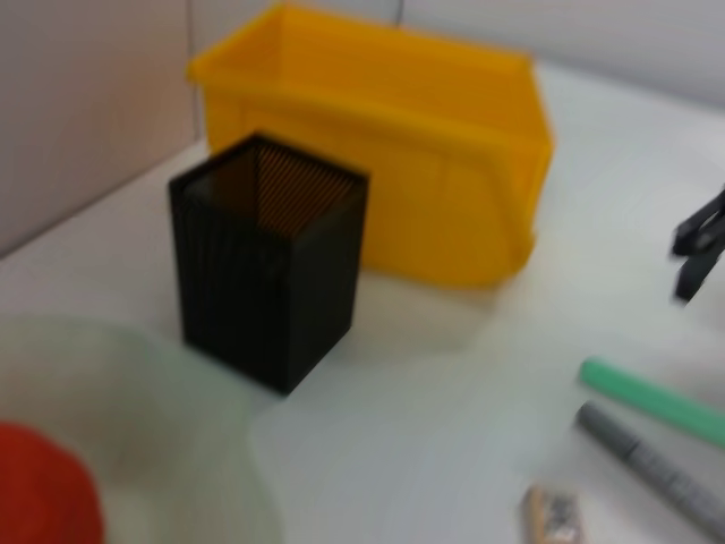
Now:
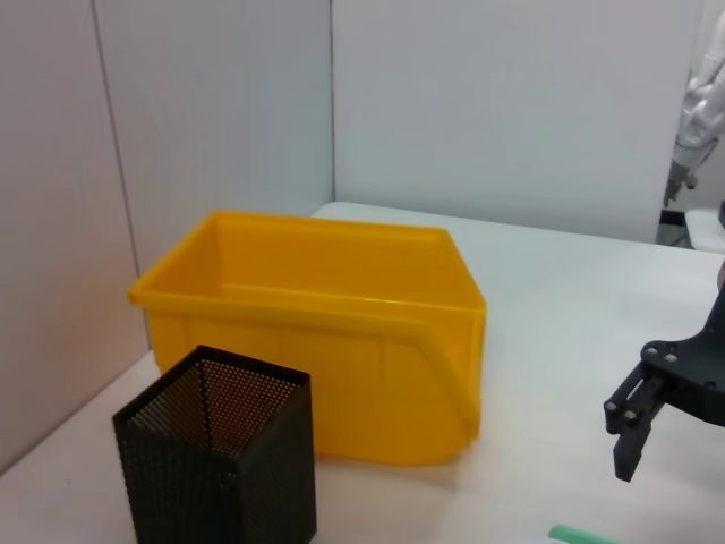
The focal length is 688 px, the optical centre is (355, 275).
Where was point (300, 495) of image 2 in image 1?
[343, 292]
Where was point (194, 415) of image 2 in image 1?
[245, 200]
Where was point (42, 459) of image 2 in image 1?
[90, 228]
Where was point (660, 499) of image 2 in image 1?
[697, 352]
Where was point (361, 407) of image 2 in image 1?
[412, 221]
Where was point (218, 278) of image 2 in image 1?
[276, 73]
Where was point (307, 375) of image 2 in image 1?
[367, 176]
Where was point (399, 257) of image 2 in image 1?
[472, 74]
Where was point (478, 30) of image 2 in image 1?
out of view
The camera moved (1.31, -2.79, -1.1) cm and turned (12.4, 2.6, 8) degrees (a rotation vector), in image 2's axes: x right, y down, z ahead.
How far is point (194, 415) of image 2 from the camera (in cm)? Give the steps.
Match in image 1: (245, 200)
Lens distortion: small
Corrected for the turn = (245, 200) rotated by (-12.4, -2.6, -8) degrees = (213, 368)
Shift in y = 368 - 415 = -47 px
Pixels from centre = 368 - 275 = 93 px
Depth = (focal length * move down - pixels from centre * move ahead) / shift = (688 * (-2.79) - 93 * (-1.1)) / (-47) = (-1919.52 - (-102.3)) / (-47) = -1817.22 / (-47) = 38.7 cm
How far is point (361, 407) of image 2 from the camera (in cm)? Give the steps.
Match in image 1: (412, 221)
Lens distortion: small
Corrected for the turn = (412, 221) rotated by (-12.4, -2.6, -8) degrees = (383, 365)
Shift in y = 365 - 407 = -42 px
Pixels from centre = 365 - 275 = 90 px
Depth = (focal length * move down - pixels from centre * move ahead) / shift = (688 * (-2.79) - 90 * (-1.1)) / (-42) = (-1919.52 - (-99)) / (-42) = -1820.52 / (-42) = 43.3 cm
